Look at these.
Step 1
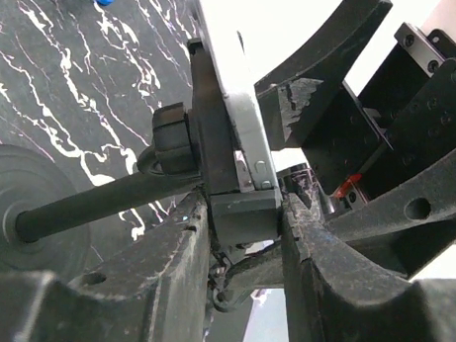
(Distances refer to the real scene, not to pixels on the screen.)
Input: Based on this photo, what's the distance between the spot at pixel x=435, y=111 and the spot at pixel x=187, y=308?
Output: approx. 0.142 metres
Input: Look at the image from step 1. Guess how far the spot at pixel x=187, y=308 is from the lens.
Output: approx. 0.088 metres
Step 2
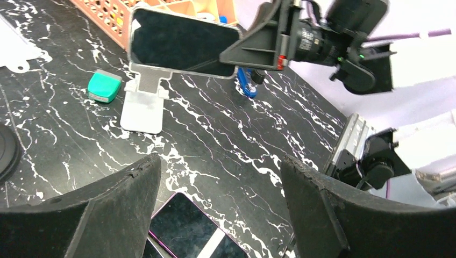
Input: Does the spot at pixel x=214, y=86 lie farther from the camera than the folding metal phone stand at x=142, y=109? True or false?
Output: true
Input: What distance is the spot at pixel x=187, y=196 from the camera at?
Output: approx. 0.358 metres
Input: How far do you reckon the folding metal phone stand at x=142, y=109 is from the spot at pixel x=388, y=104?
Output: approx. 0.653 metres
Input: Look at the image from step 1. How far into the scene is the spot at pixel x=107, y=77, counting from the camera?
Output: approx. 0.405 metres
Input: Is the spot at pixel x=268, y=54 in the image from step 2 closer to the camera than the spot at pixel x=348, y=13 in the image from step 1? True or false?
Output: false
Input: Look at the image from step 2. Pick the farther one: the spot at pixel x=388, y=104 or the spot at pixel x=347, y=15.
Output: the spot at pixel x=388, y=104
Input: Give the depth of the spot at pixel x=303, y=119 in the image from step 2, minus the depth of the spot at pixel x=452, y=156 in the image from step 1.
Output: 0.443 metres
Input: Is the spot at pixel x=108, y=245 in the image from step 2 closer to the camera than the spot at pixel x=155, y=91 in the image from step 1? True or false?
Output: true
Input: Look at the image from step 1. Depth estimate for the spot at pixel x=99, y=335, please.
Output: approx. 0.048 metres
